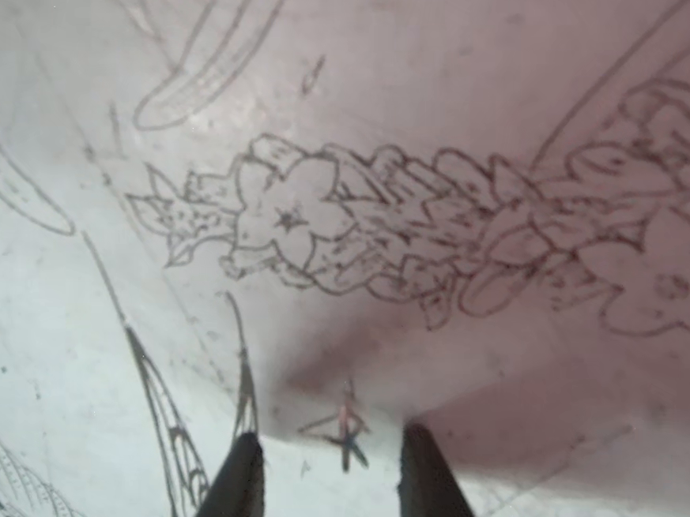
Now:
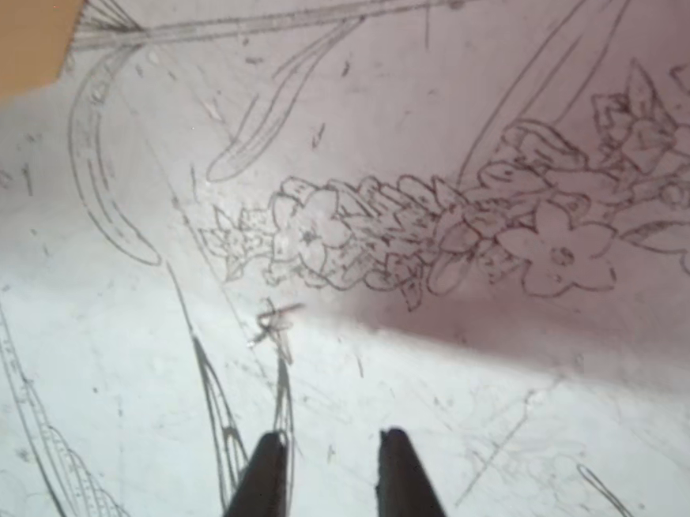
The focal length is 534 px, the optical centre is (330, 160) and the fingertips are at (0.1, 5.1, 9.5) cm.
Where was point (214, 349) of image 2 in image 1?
[155, 344]
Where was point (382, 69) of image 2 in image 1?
out of view
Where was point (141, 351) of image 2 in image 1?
[57, 335]
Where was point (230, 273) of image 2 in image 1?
[173, 256]
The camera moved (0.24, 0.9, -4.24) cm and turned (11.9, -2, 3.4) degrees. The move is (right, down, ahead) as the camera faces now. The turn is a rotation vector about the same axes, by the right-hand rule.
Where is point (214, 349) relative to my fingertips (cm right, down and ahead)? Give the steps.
Match in image 1: (155, 344)
Lens distortion: small
Corrected for the turn = (155, 344) rotated by (-11.9, 2, -3.4) degrees = (174, 488)
Parallax in y = 488 − 349 = 139 px
Pixels from centre = 488 − 160 = 328 px
Depth = (focal length × move down − pixels from centre × move ahead) ÷ parallax = (534 × 0.9 − 328 × (-4.24)) ÷ 139 = (480.6 − (-1390.72)) ÷ 139 = 1871.32 ÷ 139 = 13.5 cm
Right of the camera ≈ -2.9 cm
Down from the camera ≈ 4.5 cm
From the fingertips = (right, down, depth) − fingertips = (-2.9, 4.5, 13.5) − (0.1, 5.1, 9.5) = (-3.0, -0.6, 4.0) cm
Is that point where the fingertips would close? no
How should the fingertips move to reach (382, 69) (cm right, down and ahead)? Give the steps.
Match in image 1: out of view, so can't triangulate
Estimated depth ≈ 10.4 cm
Right of the camera = (x − centre x) × depth ÷ focal length = (382 − 330) × 10.4 ÷ 534 = 1.0 cm
Down from the camera = (y − centre y) × depth ÷ focal length = (69 − 160) × 10.4 ÷ 534 = -1.8 cm
From the fingertips = (right, down, depth) − fingertips = (1.0, -1.8, 10.4) − (0.1, 5.1, 9.5) = (0.9, -6.9, 0.9) cm
Is that point where the fingertips would close? no
